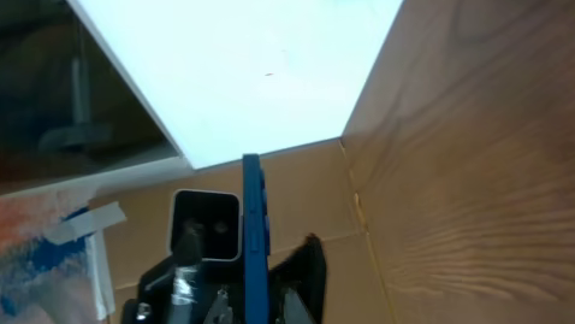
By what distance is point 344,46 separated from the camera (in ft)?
1.90

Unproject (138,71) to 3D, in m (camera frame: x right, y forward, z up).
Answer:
(-0.199, 0.510, 0.121)

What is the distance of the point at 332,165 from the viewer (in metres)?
0.93

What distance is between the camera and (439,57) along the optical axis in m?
0.46

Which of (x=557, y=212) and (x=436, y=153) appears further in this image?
(x=436, y=153)

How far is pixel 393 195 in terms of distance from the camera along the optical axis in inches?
26.80

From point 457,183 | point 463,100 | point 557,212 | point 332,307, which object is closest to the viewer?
point 557,212

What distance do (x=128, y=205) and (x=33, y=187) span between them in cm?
22.4

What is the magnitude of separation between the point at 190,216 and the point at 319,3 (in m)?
0.34

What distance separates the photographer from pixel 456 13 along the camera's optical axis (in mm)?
411

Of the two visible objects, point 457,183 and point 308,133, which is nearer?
point 457,183

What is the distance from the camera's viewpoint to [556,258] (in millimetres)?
337

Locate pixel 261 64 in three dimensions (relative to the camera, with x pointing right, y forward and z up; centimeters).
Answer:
(-3.9, 56.8, 13.9)

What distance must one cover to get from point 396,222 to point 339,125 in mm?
279

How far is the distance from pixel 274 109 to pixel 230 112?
83 mm

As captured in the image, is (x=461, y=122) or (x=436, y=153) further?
(x=436, y=153)

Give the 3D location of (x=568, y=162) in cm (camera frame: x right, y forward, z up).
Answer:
(20.5, 30.8, -0.1)

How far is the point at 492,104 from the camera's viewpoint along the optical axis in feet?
1.25

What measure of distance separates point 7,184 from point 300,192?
689 mm

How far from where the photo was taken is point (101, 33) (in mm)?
425

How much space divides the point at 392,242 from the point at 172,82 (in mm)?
478

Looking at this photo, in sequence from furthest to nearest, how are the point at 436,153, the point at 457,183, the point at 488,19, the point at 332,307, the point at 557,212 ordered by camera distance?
the point at 332,307, the point at 436,153, the point at 457,183, the point at 488,19, the point at 557,212

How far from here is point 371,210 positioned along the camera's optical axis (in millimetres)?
824
